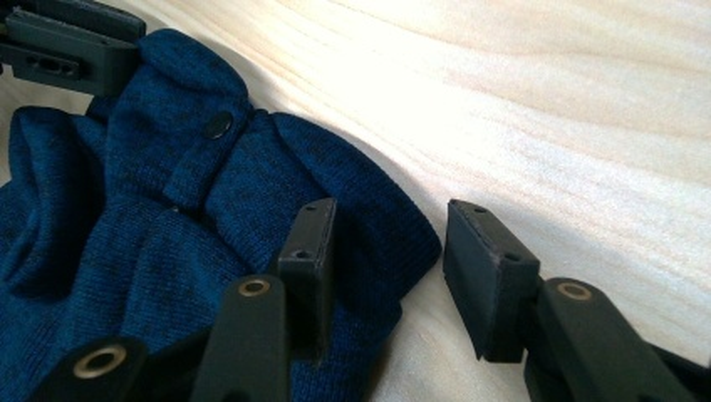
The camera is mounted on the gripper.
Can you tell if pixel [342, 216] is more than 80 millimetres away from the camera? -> Yes
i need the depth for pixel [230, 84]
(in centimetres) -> 14.0 centimetres
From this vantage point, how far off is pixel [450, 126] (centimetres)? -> 12.7 centimetres
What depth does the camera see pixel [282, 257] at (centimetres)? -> 7.2 centimetres
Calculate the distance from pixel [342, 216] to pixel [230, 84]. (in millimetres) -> 78 millimetres
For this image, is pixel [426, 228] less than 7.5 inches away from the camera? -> Yes
